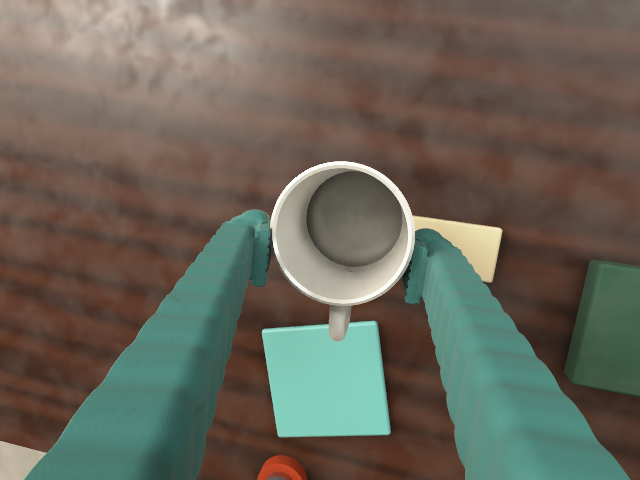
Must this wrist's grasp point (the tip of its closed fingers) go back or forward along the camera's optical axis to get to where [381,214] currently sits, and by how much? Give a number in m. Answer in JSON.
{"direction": "forward", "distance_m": 0.044}

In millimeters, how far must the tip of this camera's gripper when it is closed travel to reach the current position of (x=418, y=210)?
168

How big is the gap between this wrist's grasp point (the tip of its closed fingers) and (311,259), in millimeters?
33

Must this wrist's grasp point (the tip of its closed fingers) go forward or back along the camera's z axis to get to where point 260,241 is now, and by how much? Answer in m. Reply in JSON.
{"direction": "back", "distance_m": 0.035}

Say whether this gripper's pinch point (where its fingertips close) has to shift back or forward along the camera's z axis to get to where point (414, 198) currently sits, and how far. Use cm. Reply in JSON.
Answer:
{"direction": "forward", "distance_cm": 13.7}

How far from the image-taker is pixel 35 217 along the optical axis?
0.522 metres

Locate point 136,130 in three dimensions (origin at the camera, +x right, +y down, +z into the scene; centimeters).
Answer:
(-20.5, -12.2, 48.3)

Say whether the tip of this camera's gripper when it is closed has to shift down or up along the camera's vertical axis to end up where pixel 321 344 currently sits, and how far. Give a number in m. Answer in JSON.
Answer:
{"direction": "down", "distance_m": 0.104}

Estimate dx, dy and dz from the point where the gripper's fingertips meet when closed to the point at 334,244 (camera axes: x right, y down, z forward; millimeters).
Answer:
(-1, -6, 55)

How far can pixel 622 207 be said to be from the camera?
1.334ft

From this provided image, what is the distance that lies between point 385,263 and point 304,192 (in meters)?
0.080

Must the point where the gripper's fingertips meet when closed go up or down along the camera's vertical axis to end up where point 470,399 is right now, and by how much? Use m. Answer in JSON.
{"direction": "down", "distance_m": 0.035}

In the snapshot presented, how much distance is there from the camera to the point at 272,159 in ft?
1.509

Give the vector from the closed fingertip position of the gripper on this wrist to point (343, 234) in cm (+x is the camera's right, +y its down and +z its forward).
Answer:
(0.7, -1.5, 5.2)

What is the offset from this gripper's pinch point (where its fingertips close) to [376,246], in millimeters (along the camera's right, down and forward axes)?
(33, -5, 49)

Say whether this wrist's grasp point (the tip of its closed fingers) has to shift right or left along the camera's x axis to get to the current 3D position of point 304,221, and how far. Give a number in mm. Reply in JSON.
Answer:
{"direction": "left", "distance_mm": 25}

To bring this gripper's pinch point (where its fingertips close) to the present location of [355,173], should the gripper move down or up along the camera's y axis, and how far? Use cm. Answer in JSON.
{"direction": "up", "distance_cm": 6.3}

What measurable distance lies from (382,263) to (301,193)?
84 millimetres

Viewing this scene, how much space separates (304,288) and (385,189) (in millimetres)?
116

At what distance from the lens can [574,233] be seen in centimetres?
41.7
